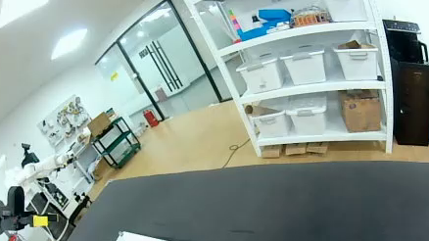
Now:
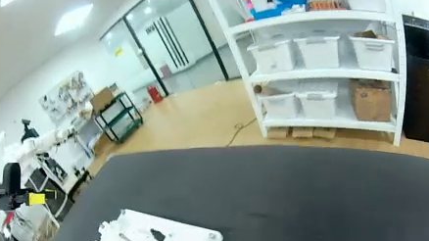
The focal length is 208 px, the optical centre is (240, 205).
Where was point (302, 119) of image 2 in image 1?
[294, 136]
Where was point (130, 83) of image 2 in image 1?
[127, 108]
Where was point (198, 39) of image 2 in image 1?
[190, 62]
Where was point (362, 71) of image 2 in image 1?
[349, 82]
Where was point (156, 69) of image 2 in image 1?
[151, 93]
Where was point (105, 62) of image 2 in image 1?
[101, 87]
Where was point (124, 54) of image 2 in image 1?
[120, 78]
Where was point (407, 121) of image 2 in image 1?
[398, 128]
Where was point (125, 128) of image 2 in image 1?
[123, 153]
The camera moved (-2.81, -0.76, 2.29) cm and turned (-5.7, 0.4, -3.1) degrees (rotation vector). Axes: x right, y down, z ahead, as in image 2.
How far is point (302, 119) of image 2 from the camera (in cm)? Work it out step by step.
Same point in image 1: (294, 136)
Lens distortion: too large to triangulate
Depth by eye: about 135.1 cm
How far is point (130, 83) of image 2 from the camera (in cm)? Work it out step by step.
Same point in image 1: (127, 108)
Lens distortion: too large to triangulate
Depth by eye: about 309.1 cm
